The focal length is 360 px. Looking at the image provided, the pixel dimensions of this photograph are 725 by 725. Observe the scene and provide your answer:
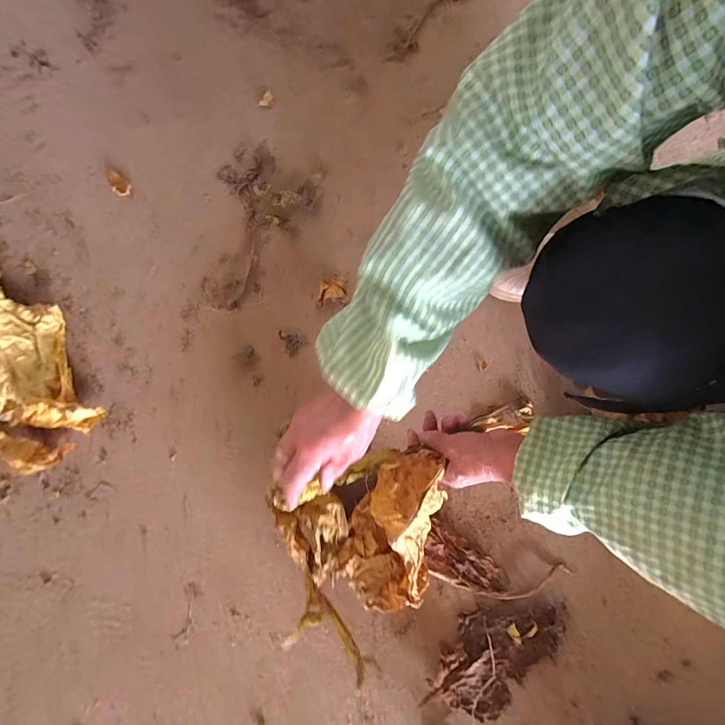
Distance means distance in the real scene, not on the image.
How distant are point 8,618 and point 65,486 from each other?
0.162 meters

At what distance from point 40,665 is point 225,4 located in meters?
1.033

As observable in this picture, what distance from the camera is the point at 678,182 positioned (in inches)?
8.80

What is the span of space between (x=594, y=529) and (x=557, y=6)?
34.7 cm

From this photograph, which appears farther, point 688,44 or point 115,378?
point 115,378

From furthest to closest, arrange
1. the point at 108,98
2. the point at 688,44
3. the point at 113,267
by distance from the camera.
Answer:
the point at 108,98
the point at 113,267
the point at 688,44

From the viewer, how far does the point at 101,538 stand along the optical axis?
0.460m

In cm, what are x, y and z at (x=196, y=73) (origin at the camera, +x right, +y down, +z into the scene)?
(-27.9, -48.6, 60.5)

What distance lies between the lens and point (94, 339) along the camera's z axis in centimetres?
50.7

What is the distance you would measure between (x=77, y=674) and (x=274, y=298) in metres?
0.521

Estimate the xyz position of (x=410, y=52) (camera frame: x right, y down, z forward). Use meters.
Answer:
(0.081, -0.518, 0.600)

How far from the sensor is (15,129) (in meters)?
0.580

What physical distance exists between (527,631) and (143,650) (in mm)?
473

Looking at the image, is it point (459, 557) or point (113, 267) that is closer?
point (459, 557)

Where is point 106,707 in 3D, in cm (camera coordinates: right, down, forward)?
(-30.2, 40.6, 42.3)

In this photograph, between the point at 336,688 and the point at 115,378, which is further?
the point at 115,378

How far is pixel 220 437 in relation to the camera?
1.593 feet

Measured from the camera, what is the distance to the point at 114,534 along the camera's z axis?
461 millimetres

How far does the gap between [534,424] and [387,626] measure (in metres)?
0.329

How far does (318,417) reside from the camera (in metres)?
0.309

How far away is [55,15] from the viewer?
2.071ft

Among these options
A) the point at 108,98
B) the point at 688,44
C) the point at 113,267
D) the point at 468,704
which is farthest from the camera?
the point at 108,98

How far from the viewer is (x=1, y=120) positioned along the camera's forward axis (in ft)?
1.915
